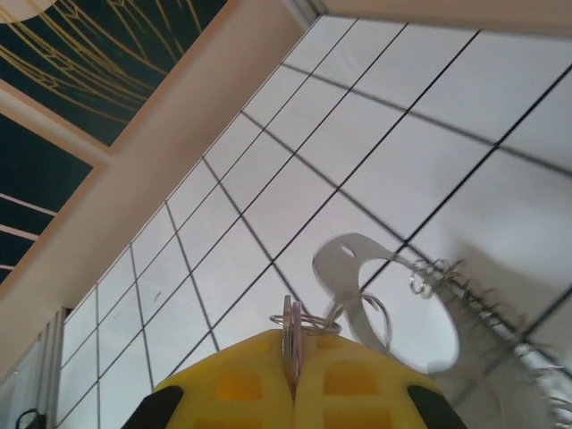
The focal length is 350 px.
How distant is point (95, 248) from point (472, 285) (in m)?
0.635

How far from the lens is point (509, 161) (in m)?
0.254

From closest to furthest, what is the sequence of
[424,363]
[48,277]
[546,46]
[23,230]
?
[424,363], [546,46], [23,230], [48,277]

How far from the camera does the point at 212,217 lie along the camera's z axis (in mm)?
484

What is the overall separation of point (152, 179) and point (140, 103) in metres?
0.132

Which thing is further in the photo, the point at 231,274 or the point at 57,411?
the point at 57,411

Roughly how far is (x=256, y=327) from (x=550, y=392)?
0.226m

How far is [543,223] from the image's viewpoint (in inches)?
8.72

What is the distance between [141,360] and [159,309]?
64 mm

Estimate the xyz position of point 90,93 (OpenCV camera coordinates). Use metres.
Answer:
(-0.299, -0.191, 0.537)

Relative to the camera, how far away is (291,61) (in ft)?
1.814

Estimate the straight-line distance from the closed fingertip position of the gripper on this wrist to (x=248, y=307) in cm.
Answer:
27.3

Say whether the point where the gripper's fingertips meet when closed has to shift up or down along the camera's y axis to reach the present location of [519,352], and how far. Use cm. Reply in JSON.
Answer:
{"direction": "down", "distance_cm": 4.2}

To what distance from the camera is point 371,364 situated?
0.070 m

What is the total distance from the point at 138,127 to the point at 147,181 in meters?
0.098

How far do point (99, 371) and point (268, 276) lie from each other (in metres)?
0.312

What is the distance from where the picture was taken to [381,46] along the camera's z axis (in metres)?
0.419

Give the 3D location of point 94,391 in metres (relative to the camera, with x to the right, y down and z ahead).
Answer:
(-0.256, 0.231, 0.468)

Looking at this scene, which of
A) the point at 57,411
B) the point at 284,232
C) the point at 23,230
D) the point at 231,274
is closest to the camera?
the point at 284,232

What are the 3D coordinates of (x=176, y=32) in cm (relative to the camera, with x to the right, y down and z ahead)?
(-17.0, -28.9, 54.5)

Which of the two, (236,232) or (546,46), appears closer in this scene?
(546,46)

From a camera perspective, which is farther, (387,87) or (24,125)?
(24,125)

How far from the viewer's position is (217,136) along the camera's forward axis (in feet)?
2.110

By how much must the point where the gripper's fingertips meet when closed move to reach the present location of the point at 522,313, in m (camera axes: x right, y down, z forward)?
(0.138, 0.022, 0.114)

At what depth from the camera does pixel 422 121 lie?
0.325 metres

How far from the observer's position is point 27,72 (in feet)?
1.621

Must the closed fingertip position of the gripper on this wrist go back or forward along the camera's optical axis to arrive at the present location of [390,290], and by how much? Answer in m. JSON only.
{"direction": "forward", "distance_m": 0.174}
